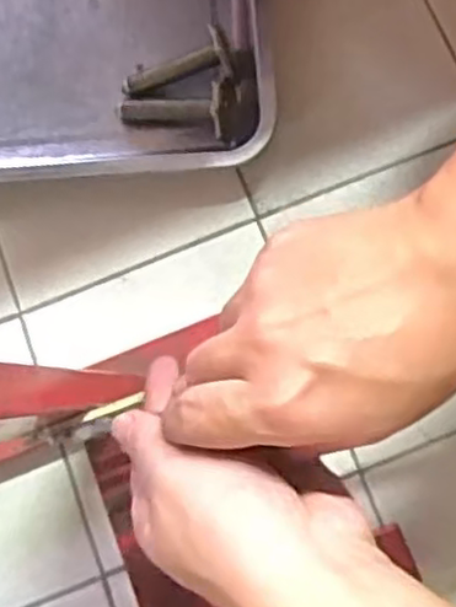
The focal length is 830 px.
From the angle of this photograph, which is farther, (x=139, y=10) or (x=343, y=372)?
(x=139, y=10)

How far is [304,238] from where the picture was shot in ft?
0.974

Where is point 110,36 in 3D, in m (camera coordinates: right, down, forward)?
(-0.097, -0.218, 0.658)

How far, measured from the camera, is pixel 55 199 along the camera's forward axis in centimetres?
65.3

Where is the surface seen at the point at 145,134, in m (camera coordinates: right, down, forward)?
(-0.066, -0.134, 0.651)

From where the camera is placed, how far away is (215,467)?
30.3 cm

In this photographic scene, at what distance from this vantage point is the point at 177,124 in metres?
0.646

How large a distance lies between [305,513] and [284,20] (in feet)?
1.524

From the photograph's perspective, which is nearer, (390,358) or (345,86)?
(390,358)

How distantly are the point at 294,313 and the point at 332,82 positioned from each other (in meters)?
0.419

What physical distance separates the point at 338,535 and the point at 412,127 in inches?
16.62

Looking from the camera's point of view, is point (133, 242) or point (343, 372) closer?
point (343, 372)

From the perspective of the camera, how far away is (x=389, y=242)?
0.285 m

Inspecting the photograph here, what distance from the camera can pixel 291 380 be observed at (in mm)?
278

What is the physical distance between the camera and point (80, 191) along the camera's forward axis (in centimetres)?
65.3

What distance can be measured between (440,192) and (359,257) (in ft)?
0.117

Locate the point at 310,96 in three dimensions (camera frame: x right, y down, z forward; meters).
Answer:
(0.067, -0.166, 0.654)

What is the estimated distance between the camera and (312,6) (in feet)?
2.151

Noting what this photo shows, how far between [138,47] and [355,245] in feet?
1.407

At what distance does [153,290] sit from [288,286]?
0.367 metres

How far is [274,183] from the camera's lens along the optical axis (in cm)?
65.0
